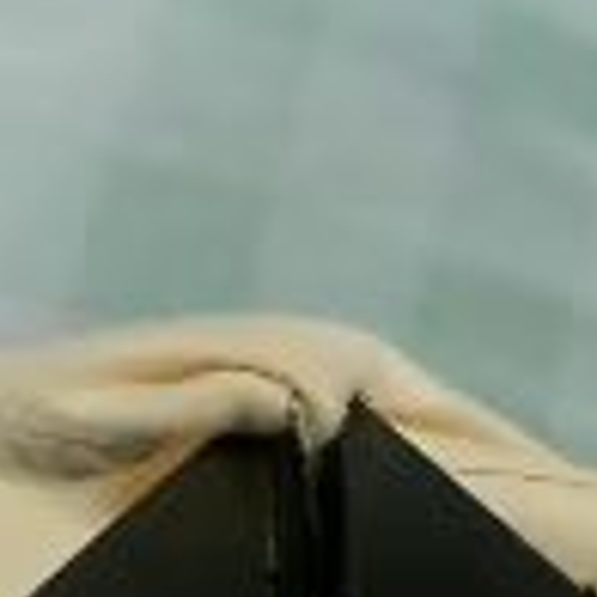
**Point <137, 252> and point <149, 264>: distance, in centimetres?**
0.4 centimetres

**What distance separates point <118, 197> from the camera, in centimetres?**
33.1 centimetres

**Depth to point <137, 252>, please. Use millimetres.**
331 millimetres

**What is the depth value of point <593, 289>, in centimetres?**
36.1 centimetres

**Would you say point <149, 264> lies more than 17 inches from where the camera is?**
No

